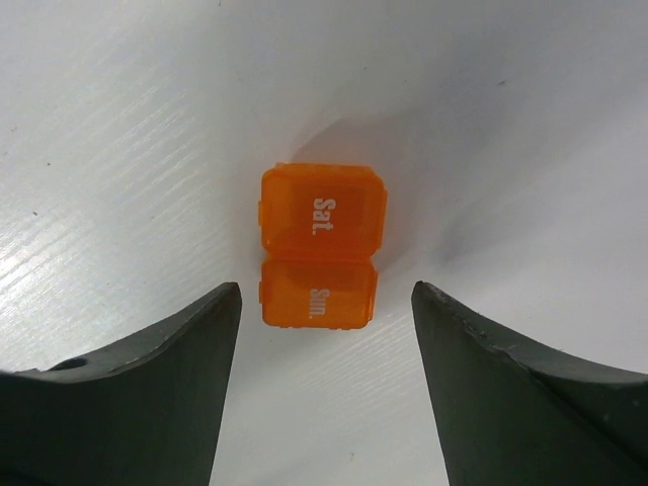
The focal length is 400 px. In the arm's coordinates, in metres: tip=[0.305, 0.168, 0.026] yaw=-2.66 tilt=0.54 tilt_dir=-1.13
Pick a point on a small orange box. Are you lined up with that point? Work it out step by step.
Small orange box: at (302, 293)
Going straight down, the gripper lands at: (325, 290)
Error right in the image ≈ -0.008 m
Error up in the image ≈ 0.004 m
Image right, in the arm's axes = (cos(yaw), sin(yaw)) = (cos(-2.66), sin(-2.66)) = (-0.886, -0.463)
Image up, in the arm's axes = (-sin(yaw), cos(yaw)) = (0.463, -0.886)
Move = error right · image right + error up · image up = -0.008 · (-0.886, -0.463) + 0.004 · (0.463, -0.886) = (0.009, 0.000) m
Target = tip + move = (0.305, 0.168) + (0.009, 0.000) = (0.314, 0.168) m
Length of the move = √(0.009² + 0.000²) = 0.009 m
Lined up (within 0.02 m)? 0.009 < 0.02, so yes
